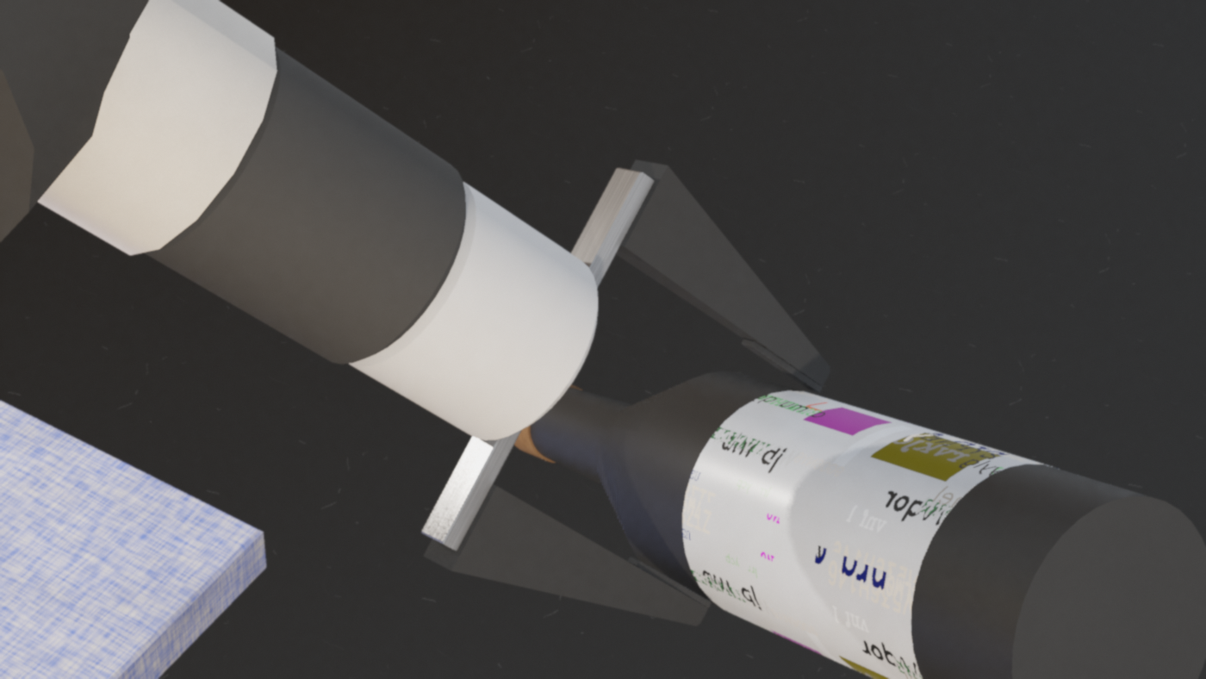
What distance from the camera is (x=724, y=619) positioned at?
2.082 m

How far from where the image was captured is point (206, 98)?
546 millimetres

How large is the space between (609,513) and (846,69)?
0.838 metres

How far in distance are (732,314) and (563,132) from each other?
6.490 ft

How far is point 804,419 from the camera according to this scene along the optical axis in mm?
676

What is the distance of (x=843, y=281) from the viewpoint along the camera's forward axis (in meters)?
2.459

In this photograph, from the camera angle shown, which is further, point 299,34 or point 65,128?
point 299,34

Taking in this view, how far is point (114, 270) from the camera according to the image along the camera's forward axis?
242.0 cm

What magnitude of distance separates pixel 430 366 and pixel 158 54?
121 millimetres

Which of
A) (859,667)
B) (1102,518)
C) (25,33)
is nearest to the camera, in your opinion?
(25,33)

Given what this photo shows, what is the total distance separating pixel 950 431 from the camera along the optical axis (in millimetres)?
2286

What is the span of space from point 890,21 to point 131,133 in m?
2.393

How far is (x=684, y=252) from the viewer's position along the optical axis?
2.185 feet

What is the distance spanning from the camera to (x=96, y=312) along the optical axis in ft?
7.768

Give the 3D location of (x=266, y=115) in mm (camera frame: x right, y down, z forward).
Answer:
(-86, -57, 560)

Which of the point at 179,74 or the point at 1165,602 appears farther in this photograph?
the point at 1165,602

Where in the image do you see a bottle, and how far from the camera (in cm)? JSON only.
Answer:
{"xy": [888, 535], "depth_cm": 61.3}

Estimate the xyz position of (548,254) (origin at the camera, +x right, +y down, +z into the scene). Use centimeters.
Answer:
(-1.6, -2.4, 62.6)
